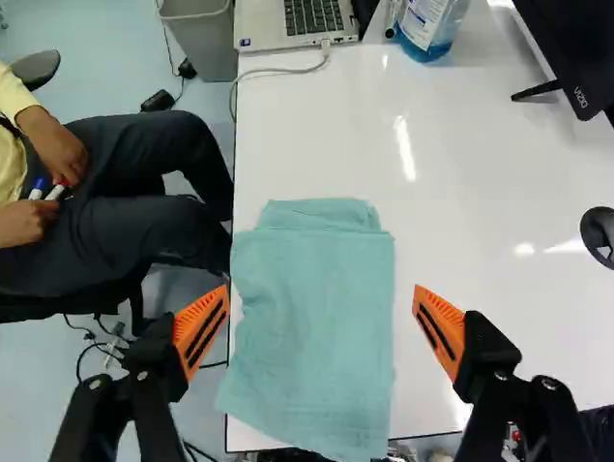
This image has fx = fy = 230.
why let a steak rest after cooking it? Resting lets the juices settle back into the meat so less runs out when you cut it.
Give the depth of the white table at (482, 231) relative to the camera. 11.4 inches
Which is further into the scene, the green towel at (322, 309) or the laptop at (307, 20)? the laptop
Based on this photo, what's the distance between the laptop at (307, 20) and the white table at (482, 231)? 18.4 inches
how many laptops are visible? Just one
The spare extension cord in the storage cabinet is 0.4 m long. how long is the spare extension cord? The spare extension cord is 0.4 m long.
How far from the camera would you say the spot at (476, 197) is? 12.1 inches
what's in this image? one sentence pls A teal cloth lies on a glossy white table between two orange-tipped gripper fingers, with a laptop at the top and a seated person on the left.
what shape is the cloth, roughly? Roughly rectangular
